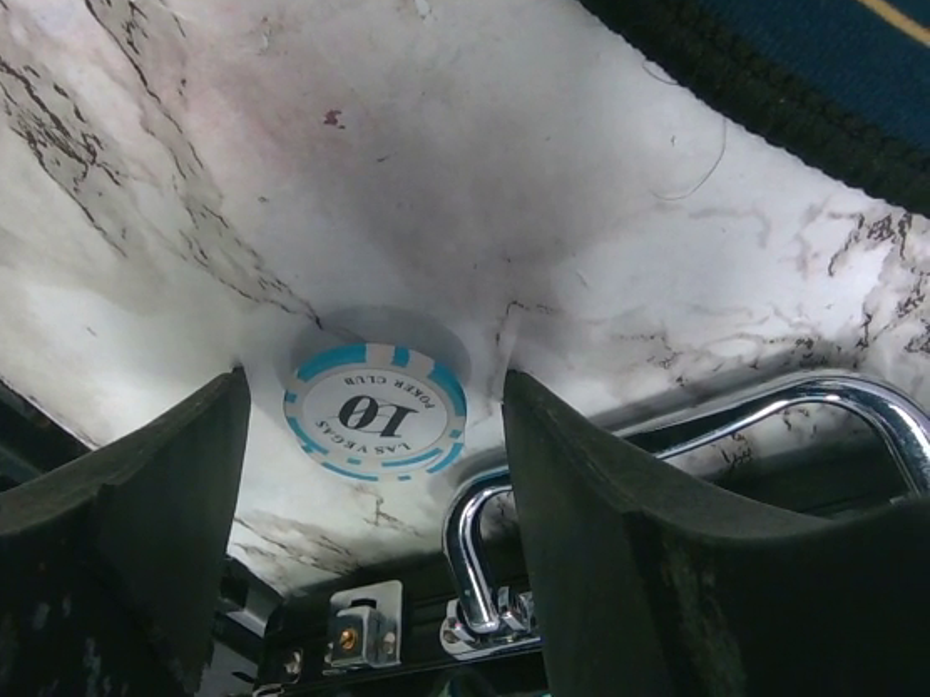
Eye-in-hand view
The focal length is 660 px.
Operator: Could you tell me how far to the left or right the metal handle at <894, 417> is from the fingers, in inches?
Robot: 4.1in right
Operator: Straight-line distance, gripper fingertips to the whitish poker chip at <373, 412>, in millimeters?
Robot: 6mm
